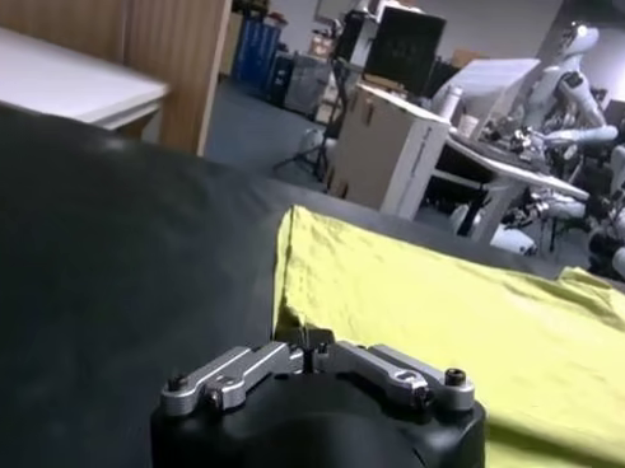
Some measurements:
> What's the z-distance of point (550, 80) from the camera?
Approx. 260.4 centimeters.
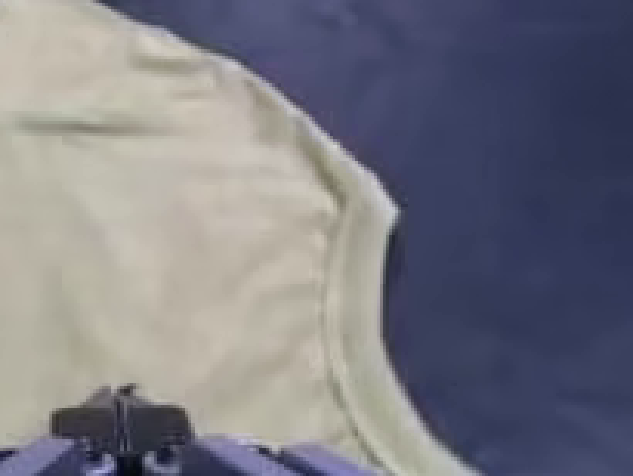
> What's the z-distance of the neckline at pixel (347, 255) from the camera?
Approx. 38.6 centimeters.
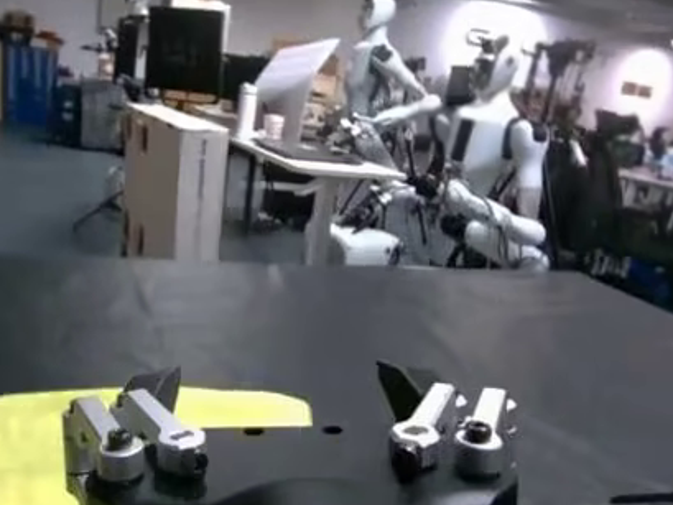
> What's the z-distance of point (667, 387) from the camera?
Approx. 53.8 centimeters.
